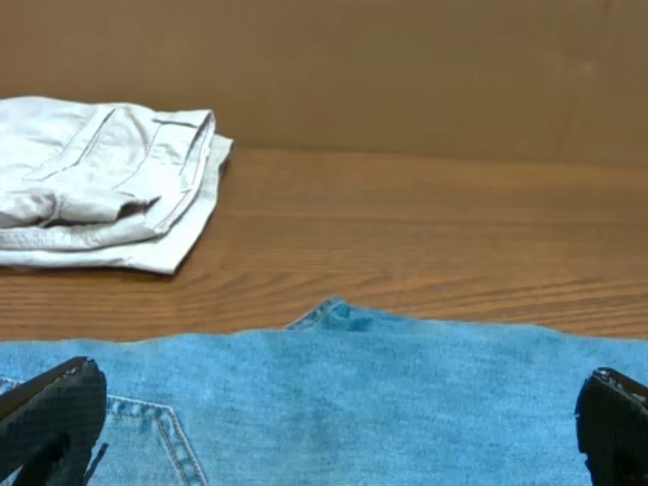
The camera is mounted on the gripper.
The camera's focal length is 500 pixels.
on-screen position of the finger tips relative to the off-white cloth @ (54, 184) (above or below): below
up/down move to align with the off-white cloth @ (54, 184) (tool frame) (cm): down: 9.0
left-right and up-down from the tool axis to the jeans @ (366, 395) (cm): right: 1.3; down: 16.1
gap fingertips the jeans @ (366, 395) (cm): 22.1
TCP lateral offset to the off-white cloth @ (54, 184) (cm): left: 24.0
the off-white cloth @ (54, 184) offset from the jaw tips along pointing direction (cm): 30.7
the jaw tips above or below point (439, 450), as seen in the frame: above
